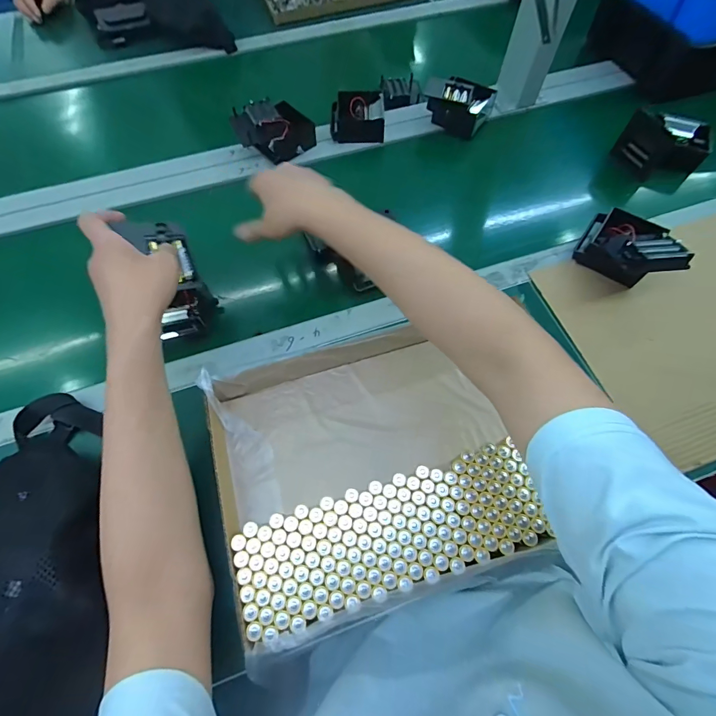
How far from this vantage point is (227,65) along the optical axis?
0.817 meters

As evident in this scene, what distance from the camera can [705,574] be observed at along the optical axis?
167 millimetres

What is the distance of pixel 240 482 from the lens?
0.406 m

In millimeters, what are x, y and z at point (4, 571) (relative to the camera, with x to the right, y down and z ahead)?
(-291, 175, 306)

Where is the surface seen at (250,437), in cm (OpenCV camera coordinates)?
(-12.4, 9.2, 42.9)

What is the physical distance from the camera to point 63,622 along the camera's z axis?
0.973 feet

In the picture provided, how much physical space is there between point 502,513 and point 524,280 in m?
0.324

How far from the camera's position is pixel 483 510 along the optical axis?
353 millimetres

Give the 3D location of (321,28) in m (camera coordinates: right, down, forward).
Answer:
(-0.082, -0.738, 0.834)

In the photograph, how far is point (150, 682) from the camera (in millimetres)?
248

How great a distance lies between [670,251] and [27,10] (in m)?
1.357

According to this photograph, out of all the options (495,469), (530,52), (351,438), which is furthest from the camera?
(530,52)

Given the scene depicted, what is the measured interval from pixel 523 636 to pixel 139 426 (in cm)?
38.9

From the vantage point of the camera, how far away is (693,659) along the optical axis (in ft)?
0.502

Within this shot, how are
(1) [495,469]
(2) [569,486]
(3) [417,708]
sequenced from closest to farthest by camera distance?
(2) [569,486]
(3) [417,708]
(1) [495,469]

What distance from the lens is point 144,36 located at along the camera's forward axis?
815 mm

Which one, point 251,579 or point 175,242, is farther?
point 175,242

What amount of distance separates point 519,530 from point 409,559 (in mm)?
107

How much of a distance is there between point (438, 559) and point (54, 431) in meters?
0.452

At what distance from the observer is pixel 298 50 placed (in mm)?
948

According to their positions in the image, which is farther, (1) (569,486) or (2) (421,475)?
(2) (421,475)

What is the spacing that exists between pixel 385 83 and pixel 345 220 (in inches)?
21.32
